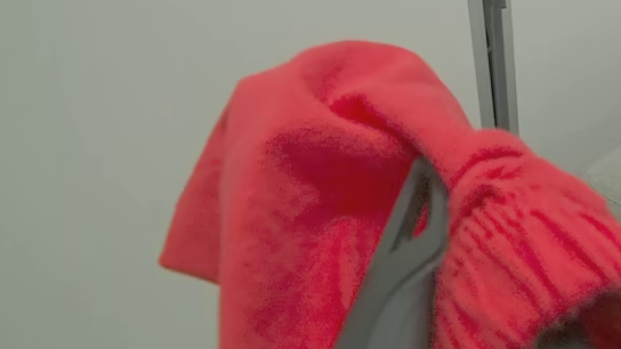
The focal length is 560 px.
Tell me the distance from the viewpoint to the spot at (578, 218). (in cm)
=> Close to 7.1 centimeters.
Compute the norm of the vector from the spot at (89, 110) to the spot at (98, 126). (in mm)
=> The distance is about 17 millimeters.
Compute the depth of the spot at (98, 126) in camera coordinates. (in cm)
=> 59.0 centimeters or so.
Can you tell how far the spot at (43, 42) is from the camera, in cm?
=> It's 54.9 centimeters away.
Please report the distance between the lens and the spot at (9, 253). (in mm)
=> It's about 601 millimeters away.
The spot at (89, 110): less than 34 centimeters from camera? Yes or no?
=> No
